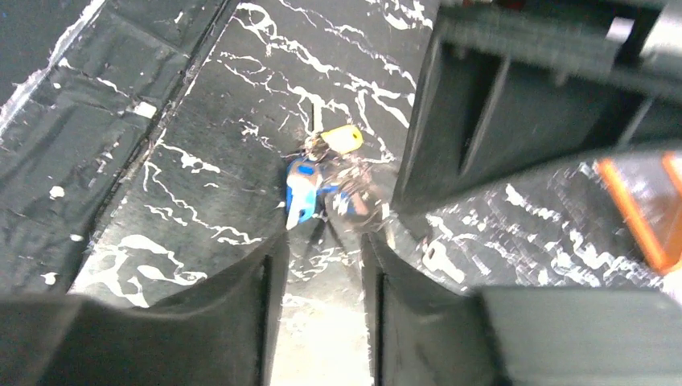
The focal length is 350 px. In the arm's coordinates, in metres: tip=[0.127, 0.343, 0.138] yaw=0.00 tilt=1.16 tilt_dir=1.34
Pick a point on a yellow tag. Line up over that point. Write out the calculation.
Yellow tag: at (342, 138)
Spot straight below the gripper: (251, 256)
Gap right in the image ≈ 0.072 m
Gap up in the image ≈ 0.102 m
Image right, in the arm's axes = (cos(yaw), sin(yaw)) = (cos(0.00), sin(0.00)) = (1.000, 0.000)
Image up, in the arm's axes = (-sin(yaw), cos(yaw)) = (0.000, 1.000)
Move = gap right * image right + gap up * image up = 0.072 * (1.000, 0.000) + 0.102 * (0.000, 1.000) = (0.072, 0.102) m
New position = tip + move = (0.127, 0.343) + (0.072, 0.102) = (0.199, 0.445) m
Length of the move = sqrt(0.072^2 + 0.102^2) = 0.125 m
Already lined up (within 0.02 m)? 0.125 >= 0.02, so no
